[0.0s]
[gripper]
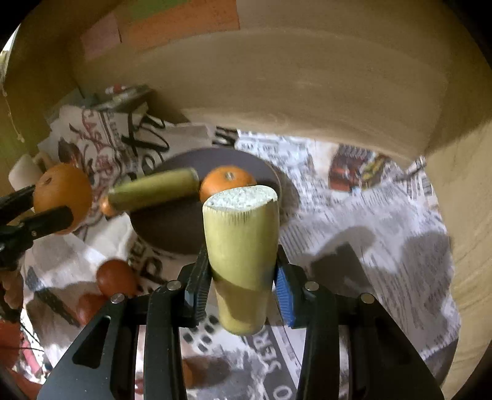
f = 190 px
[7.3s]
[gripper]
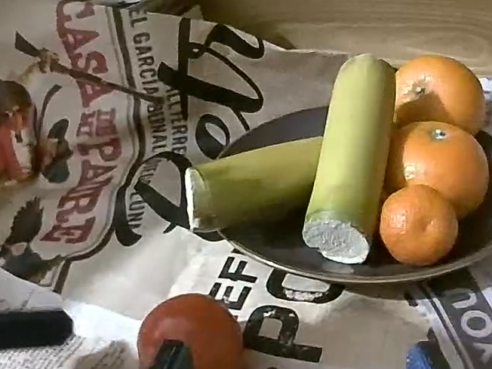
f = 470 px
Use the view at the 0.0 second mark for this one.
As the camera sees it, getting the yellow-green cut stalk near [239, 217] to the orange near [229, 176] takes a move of 1 cm to the left, 3 cm up and 12 cm forward.
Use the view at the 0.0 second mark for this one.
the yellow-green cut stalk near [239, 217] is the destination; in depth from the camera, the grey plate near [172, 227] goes closer
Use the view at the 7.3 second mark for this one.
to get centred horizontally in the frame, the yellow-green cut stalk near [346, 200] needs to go left.
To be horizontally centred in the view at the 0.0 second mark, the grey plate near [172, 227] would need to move right.
